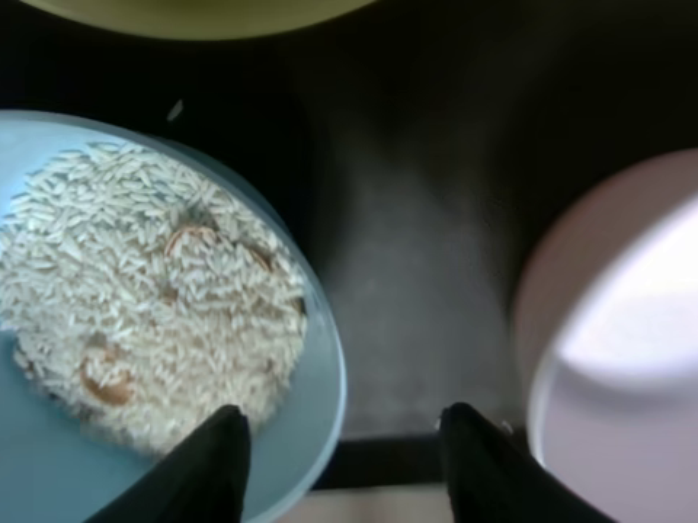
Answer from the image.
Question: fingertips past the rice seen at (147, 278) after moving the gripper 11 centimeters forward? Yes or no?
Answer: yes

Question: is the rice seen at (147, 278) sitting to the left of the fingers? Yes or no?
Answer: yes

